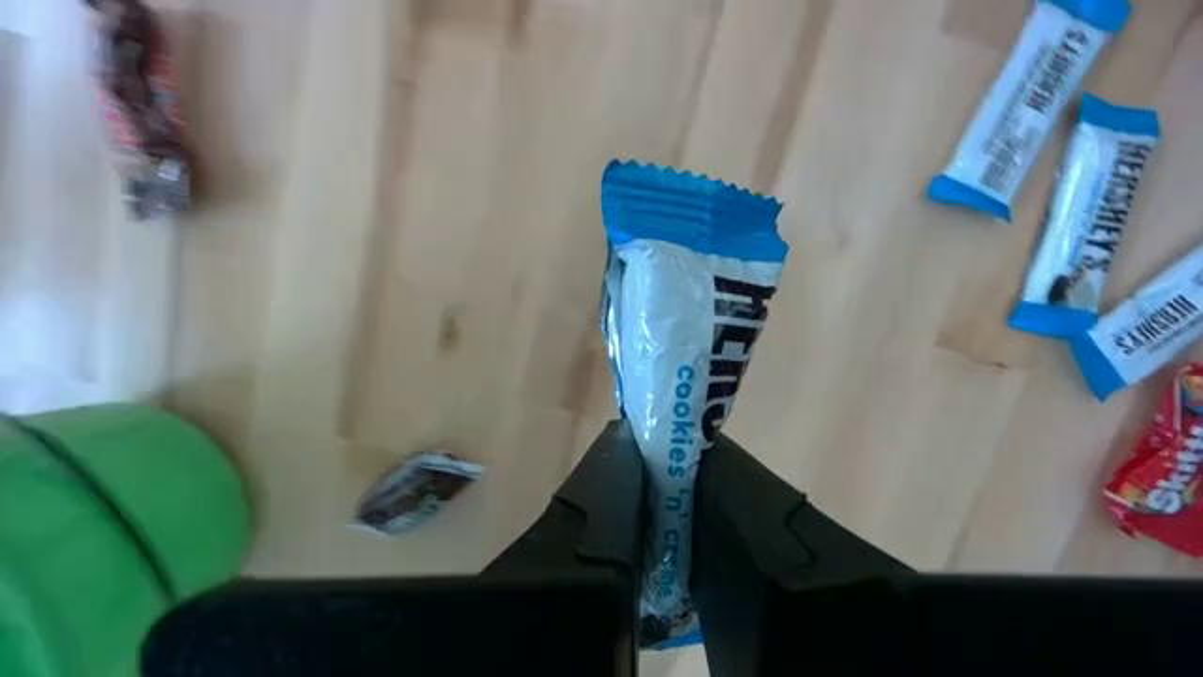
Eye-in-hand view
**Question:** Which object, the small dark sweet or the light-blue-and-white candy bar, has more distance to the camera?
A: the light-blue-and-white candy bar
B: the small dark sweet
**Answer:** B

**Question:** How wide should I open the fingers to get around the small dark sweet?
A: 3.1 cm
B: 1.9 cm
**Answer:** A

